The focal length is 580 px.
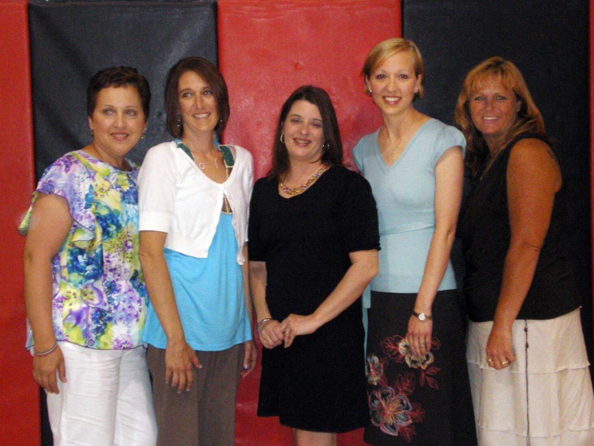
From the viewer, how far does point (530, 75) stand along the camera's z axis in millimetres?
2626

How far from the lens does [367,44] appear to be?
2.62 metres

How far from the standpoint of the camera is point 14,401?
260 centimetres

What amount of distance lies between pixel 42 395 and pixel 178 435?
3.54 feet

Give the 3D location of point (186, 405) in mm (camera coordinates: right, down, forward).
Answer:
(-364, 601, 1907)

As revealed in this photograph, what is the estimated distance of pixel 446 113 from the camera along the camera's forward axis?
2.65 m

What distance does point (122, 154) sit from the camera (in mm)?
2014

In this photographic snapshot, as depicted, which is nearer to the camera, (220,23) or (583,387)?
(583,387)

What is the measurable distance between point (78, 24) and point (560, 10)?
7.09 feet

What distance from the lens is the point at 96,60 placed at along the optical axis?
2588 millimetres

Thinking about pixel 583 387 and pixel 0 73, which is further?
pixel 0 73

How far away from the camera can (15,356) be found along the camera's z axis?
260 centimetres

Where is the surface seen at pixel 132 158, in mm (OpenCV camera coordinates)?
(-753, -294, 2646)

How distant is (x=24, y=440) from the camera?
2.61 m

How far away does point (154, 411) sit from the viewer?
1.99m

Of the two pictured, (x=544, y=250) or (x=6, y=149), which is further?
(x=6, y=149)

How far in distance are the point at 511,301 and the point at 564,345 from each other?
0.78ft

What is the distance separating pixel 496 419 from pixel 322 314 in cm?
69

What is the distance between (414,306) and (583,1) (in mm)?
1704

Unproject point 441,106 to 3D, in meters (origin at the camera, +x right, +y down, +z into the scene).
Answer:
(0.66, -0.53, 2.65)

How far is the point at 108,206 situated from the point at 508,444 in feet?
5.04
